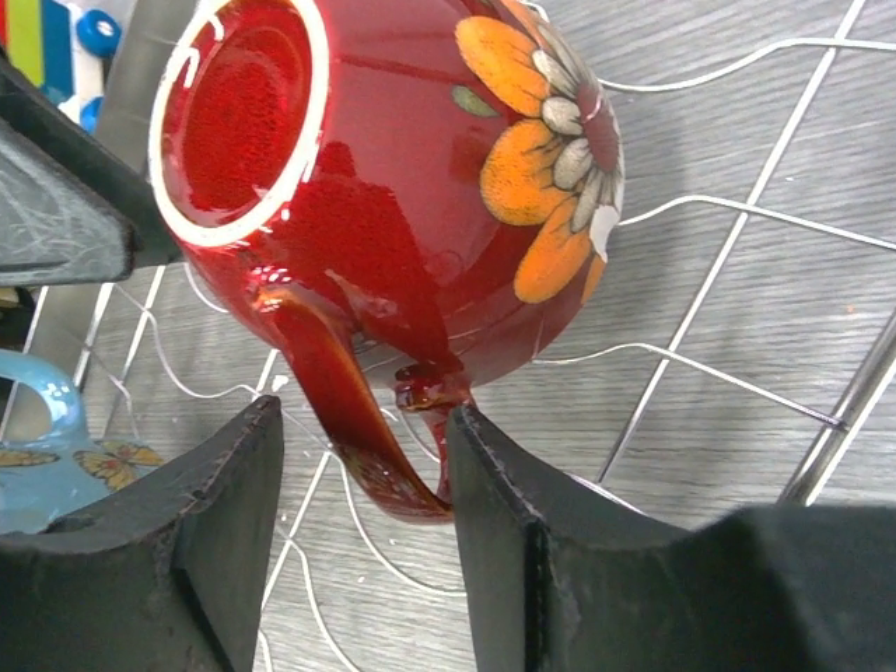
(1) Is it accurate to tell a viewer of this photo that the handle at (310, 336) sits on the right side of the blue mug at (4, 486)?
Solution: Yes.
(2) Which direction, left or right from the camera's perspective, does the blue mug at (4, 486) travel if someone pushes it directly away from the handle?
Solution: Left.
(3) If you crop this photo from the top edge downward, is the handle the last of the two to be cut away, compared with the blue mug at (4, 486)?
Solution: No.
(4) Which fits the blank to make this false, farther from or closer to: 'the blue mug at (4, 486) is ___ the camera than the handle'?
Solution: Closer to.
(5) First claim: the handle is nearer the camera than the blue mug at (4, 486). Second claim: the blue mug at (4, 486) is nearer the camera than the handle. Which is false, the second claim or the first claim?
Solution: The second claim.
